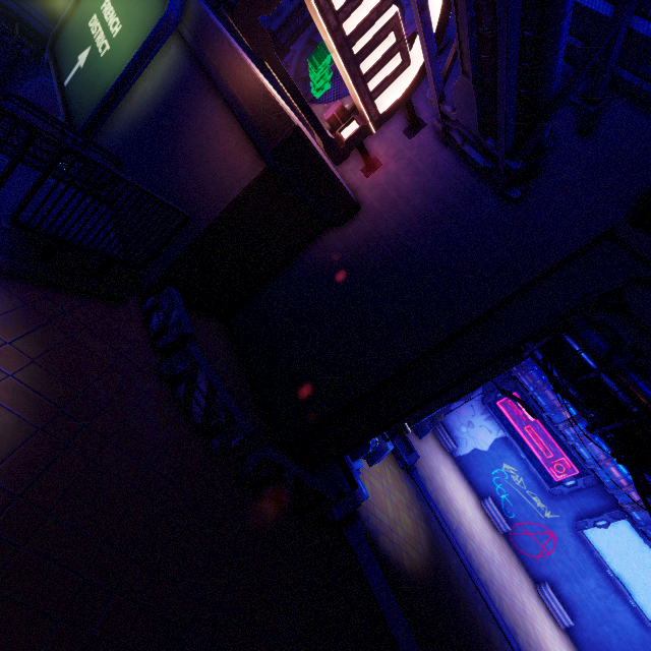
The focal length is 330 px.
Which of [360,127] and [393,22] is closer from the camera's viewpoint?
[393,22]

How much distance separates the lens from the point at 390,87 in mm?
7961

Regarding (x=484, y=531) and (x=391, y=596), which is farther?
(x=484, y=531)

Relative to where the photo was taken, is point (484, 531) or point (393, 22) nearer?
point (393, 22)

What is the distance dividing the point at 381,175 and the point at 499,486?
24647 millimetres

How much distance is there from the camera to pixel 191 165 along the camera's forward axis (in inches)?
338

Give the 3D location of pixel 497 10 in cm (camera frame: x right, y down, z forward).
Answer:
(214, -391, 404)

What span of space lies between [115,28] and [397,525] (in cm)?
1980

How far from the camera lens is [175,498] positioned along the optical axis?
234 inches

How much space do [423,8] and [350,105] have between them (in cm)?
385

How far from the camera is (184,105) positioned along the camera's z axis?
9.29 m

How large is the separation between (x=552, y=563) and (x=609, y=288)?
2441 centimetres

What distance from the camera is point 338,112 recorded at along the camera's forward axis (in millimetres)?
9398

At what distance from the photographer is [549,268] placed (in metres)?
6.97

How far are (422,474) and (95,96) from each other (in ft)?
69.6

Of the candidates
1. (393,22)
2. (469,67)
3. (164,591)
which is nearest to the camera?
(164,591)

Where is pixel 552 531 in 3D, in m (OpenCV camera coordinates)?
(15.51, 14.05, 22.20)

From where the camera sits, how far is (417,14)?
5625 millimetres

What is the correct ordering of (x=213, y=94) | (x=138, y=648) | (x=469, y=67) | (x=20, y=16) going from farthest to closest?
(x=20, y=16), (x=213, y=94), (x=469, y=67), (x=138, y=648)

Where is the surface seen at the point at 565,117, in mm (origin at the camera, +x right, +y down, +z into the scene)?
(5430, -4716, 7379)

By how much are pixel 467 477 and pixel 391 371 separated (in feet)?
72.5

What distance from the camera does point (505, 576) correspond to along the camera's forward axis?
58.7 feet

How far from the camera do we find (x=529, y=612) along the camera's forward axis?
17375mm
